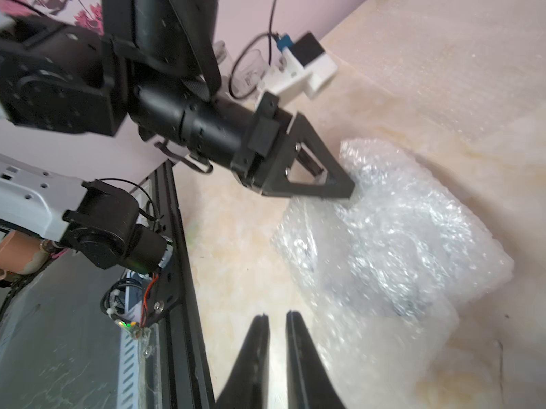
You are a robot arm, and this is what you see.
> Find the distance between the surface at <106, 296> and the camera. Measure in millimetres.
The camera is 413 millimetres from the surface at <106, 296>.
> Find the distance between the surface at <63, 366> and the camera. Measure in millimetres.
The camera is 395 millimetres from the surface at <63, 366>.
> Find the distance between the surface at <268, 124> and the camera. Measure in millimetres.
The camera is 173 millimetres from the surface at <268, 124>.
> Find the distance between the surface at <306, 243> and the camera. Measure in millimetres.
The camera is 183 millimetres from the surface at <306, 243>.
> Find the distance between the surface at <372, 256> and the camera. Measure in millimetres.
The camera is 169 millimetres from the surface at <372, 256>.
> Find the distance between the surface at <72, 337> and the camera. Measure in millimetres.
The camera is 427 millimetres from the surface at <72, 337>.
